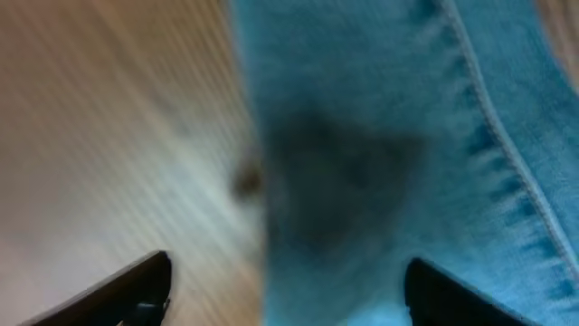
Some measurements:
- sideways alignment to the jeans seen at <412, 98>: 0.041 m right.
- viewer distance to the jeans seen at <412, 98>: 0.096 m.
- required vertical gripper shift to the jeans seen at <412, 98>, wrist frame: 0.049 m up.
